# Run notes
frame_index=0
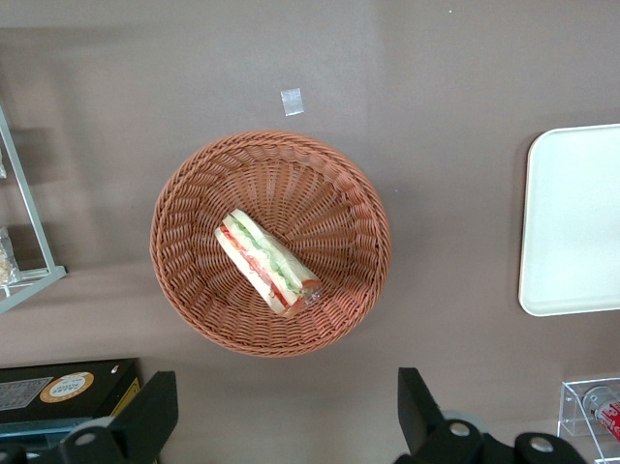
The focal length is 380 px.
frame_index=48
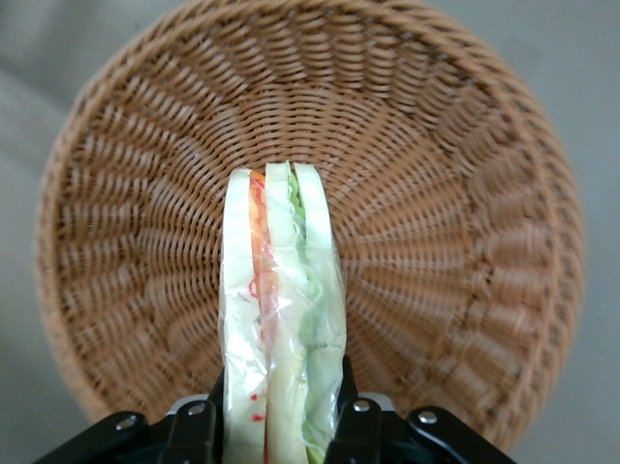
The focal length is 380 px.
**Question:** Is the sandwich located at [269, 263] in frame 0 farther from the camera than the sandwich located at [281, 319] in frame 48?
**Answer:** Yes.

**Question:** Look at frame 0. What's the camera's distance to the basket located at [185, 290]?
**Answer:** ~49.3 cm.

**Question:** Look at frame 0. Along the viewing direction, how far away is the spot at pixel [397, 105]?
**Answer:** ~47.5 cm.

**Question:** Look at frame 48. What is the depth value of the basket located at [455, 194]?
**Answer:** ~23.0 cm.

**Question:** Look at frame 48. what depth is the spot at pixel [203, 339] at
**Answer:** ~25.0 cm.

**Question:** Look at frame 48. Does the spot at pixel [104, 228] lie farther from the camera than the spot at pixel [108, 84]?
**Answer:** Yes.

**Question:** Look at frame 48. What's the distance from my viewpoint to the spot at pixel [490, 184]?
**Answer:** ~21.2 cm.

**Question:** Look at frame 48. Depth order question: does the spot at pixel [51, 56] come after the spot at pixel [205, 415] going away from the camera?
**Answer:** Yes.

